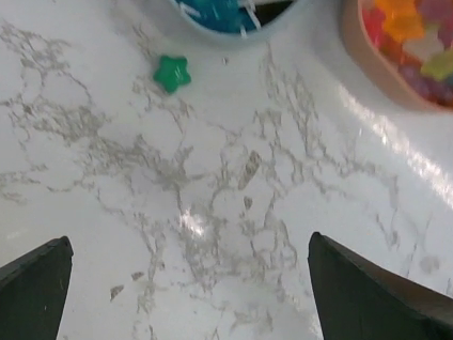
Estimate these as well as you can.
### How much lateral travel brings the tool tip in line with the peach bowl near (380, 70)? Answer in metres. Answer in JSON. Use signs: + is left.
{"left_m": -0.104}

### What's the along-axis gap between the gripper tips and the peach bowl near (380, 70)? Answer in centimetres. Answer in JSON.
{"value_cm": 11.6}

